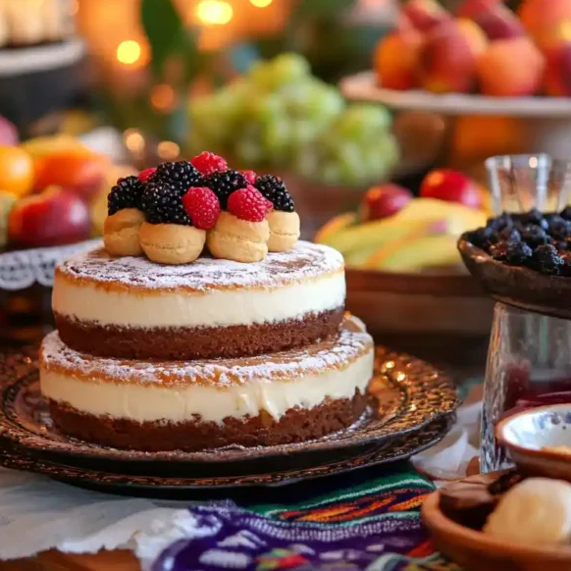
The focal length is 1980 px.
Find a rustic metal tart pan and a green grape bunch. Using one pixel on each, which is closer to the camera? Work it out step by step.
Rustic metal tart pan: pixel (33, 428), depth ≈ 136.2 cm
Green grape bunch: pixel (294, 126), depth ≈ 230.4 cm
Depths: 136.2 < 230.4
Closer to the camera: rustic metal tart pan
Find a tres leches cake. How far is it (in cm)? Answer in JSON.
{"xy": [204, 319], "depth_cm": 133.5}
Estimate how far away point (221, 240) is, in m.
1.37
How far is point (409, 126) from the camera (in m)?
2.80
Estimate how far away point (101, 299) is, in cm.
134.3
